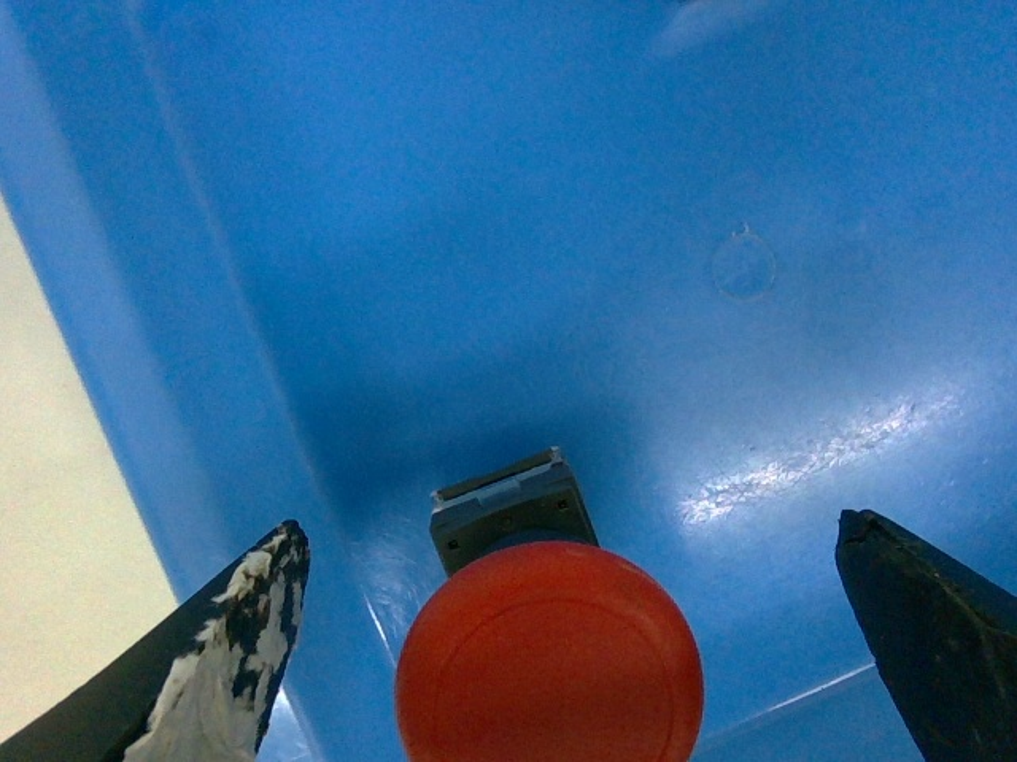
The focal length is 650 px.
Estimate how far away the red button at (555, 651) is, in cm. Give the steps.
Physical span ≈ 3.7 cm
Edges: (402, 651), (698, 651)
Span in the image = 698 − 402 = 296 px
Distance from the camera = focal length × physical span ÷ span in the image = 650 × 3.7 ÷ 296 = 8.1 cm
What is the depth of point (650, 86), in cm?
14.9
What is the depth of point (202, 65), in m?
0.141
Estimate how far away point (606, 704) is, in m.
0.078
